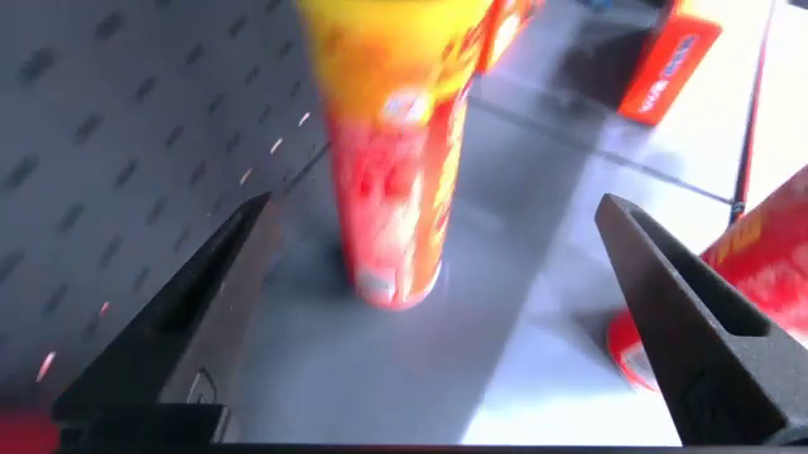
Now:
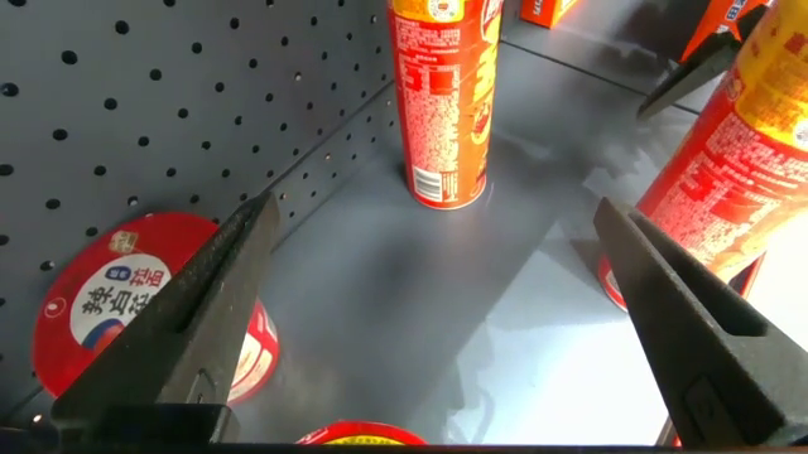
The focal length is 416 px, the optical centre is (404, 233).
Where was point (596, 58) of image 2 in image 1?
[537, 108]
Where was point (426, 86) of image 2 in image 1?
[378, 190]
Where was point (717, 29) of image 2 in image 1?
[656, 85]
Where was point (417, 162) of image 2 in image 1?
[364, 265]
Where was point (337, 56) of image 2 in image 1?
[251, 139]
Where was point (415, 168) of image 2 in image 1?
[362, 271]
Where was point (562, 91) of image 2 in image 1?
[508, 148]
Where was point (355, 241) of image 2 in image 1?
[292, 362]
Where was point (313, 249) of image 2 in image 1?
[237, 379]
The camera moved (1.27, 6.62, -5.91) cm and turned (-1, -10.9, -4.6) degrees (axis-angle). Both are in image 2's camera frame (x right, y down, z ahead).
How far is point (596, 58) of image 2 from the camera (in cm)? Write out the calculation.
Same point in image 1: (537, 108)
Lens distortion: small
Without the rotation = (537, 108) rotated by (1, 10.9, 4.6) degrees = (643, 104)
Parallax in x = 643 - 596 = 47 px
Pixels from centre = 643 - 404 = 239 px
Depth = (focal length × move right - pixels from centre × move ahead) / parallax = (416 × 1.27 - 239 × (-5.91)) / 47 = (528.32 - (-1412.49)) / 47 = 1940.81 / 47 = 41.3 cm
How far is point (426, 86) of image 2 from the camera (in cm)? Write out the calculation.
Same point in image 1: (378, 190)
Lens distortion: small
Without the rotation = (378, 190) rotated by (1, 10.9, 4.6) degrees = (461, 184)
Parallax in y = 184 - 86 = 98 px
Pixels from centre = 184 - 233 = -49 px
Depth = (focal length × move down - pixels from centre × move ahead) / parallax = (416 × 6.62 - (-49) × (-5.91)) / 98 = (2753.92 - 289.59) / 98 = 2464.33 / 98 = 25.1 cm
